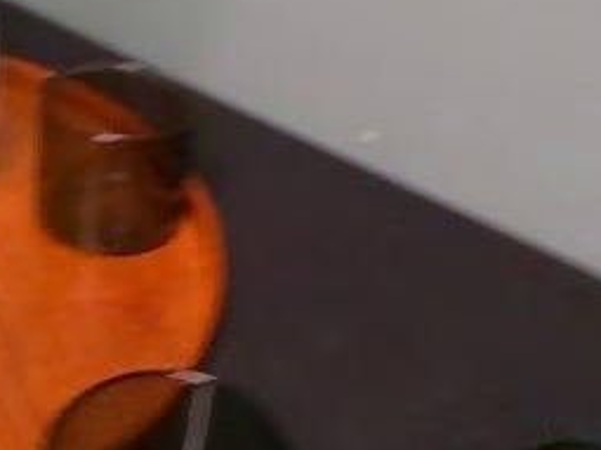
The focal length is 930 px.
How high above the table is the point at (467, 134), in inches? Roughly 1.4 inches
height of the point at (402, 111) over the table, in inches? Roughly 1.3 inches
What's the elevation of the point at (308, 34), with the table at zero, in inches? Roughly 2.1 inches
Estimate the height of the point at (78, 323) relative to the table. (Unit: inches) Roughly 0.0 inches
